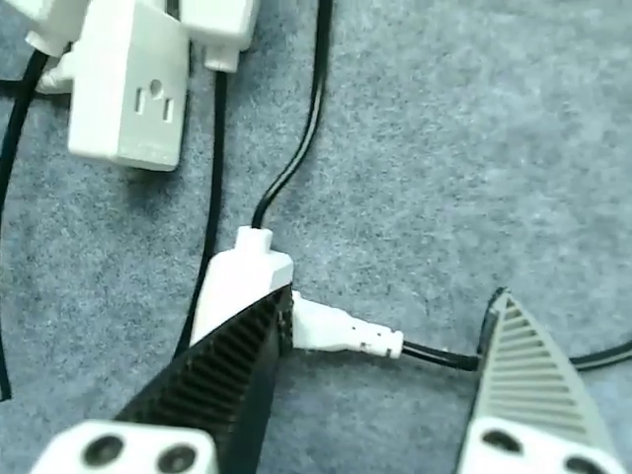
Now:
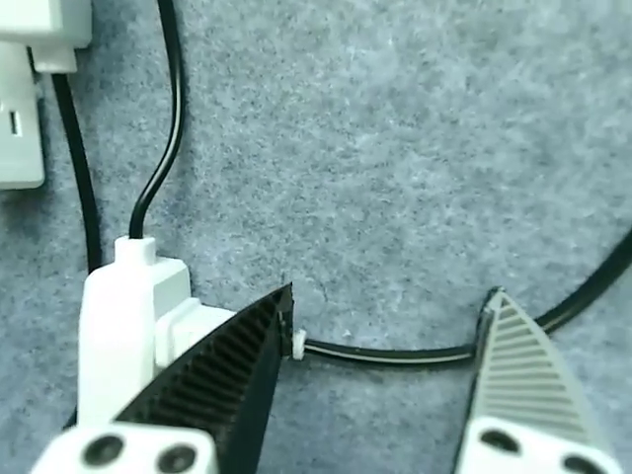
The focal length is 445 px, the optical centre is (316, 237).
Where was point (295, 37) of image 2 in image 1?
[446, 71]
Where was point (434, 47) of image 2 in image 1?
[578, 102]
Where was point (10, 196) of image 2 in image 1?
[137, 175]
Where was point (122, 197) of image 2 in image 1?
[247, 191]
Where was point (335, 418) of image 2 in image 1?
[418, 433]
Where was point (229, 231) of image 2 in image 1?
[345, 238]
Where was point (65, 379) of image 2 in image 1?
[154, 355]
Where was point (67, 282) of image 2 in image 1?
[175, 264]
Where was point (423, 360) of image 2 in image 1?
hidden
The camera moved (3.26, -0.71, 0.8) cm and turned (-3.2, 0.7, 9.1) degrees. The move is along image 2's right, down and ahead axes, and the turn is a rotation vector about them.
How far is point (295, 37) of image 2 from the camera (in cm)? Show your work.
Match in image 1: (446, 71)
Lens distortion: small
Corrected for the turn = (446, 71) rotated by (3.2, -0.7, -9.1) degrees = (413, 24)
Shift in x = 413 − 295 = 118 px
Pixels from centre = 413 − 316 = 97 px
Depth = (focal length × move right − pixels from centre × move ahead) / shift = (445 × 3.26 − 97 × 0.8) / 118 = (1450.7 − 77.6) / 118 = 1373.1 / 118 = 11.6 cm
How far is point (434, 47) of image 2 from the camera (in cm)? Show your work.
Match in image 1: (578, 102)
Lens distortion: small
Corrected for the turn = (578, 102) rotated by (3.2, -0.7, -9.1) degrees = (549, 35)
Shift in x = 549 − 434 = 115 px
Pixels from centre = 549 − 316 = 233 px
Depth = (focal length × move right − pixels from centre × move ahead) / shift = (445 × 3.26 − 233 × 0.8) / 115 = (1450.7 − 186.4) / 115 = 1264.3 / 115 = 11.0 cm
